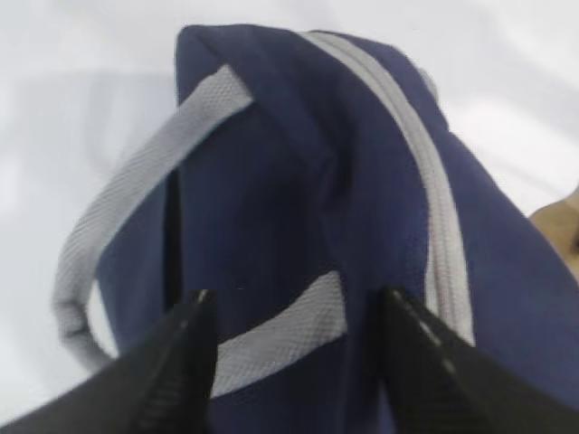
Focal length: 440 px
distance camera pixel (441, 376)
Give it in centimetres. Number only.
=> 7.8
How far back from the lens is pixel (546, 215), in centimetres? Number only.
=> 38.3
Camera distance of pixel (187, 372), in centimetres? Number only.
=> 9.3
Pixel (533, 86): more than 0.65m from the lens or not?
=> No
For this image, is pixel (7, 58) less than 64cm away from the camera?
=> Yes
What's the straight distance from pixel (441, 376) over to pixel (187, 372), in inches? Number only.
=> 2.0
